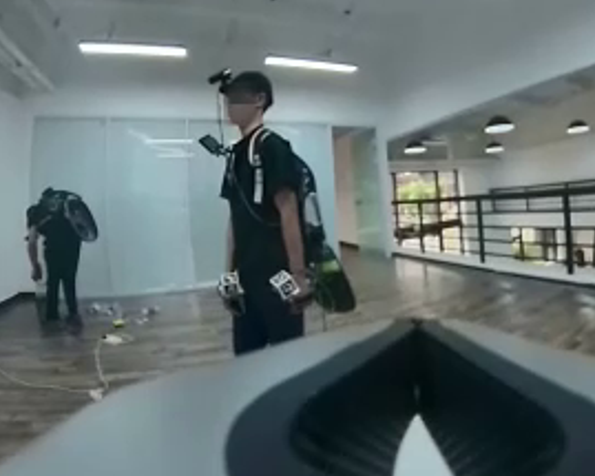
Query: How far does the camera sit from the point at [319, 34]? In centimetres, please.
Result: Approximately 401.3 centimetres.
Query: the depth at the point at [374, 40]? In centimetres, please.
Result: Approximately 411.1 centimetres.
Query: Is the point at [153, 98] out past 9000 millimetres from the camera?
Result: No.
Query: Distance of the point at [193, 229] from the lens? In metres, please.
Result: Approximately 4.373 metres.
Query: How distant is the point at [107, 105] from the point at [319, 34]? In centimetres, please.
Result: Approximately 284.1 centimetres.
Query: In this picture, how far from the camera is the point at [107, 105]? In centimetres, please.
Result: Approximately 392.6 centimetres.
